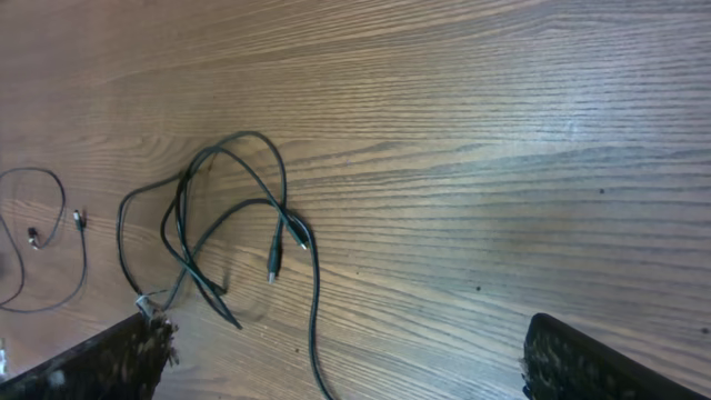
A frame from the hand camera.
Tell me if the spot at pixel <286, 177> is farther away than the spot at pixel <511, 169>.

yes

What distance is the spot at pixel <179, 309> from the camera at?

0.463 meters

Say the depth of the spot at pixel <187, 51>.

0.437 meters

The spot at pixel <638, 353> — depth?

0.237 meters

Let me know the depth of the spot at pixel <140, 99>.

0.487 meters

